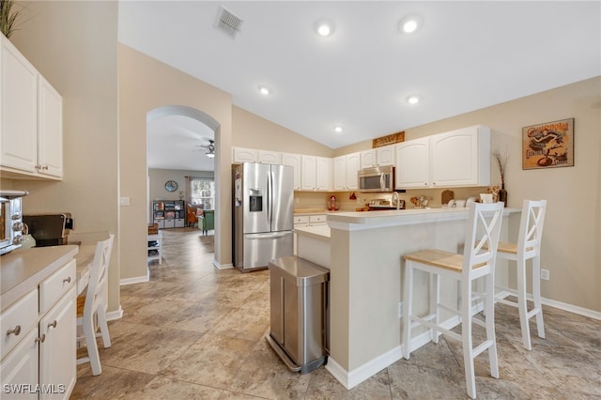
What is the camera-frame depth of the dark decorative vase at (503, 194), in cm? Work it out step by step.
Opposite edges: (503, 183), (503, 205)
True size across the view ≈ 29.0 cm
Size in the image = 205 - 183 = 22 px
Focal length ≈ 240 px
Depth = focal length * true size / size in the image = 240 * 29.0 / 22 = 316.4 cm
